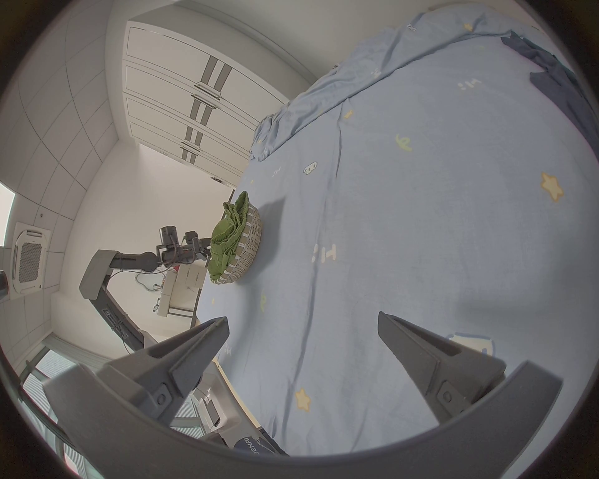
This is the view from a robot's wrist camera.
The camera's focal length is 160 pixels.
(1) I need to know which of pixel 220,139 and pixel 415,164 is farther from the camera.
Solution: pixel 220,139
(2) Distance, pixel 184,127 to pixel 415,164? (in metres)
Solution: approximately 1.966 metres
(3) what is distance of pixel 184,127 to the camera
(in metres)
Solution: approximately 1.207 metres
